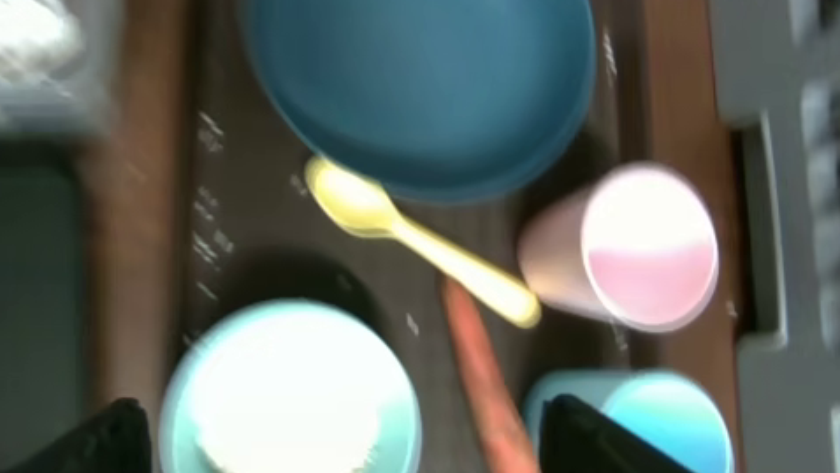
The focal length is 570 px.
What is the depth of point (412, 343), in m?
0.333
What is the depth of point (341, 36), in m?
0.348
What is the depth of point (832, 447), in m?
0.320
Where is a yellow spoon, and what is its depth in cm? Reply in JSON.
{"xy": [354, 199], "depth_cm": 32.7}
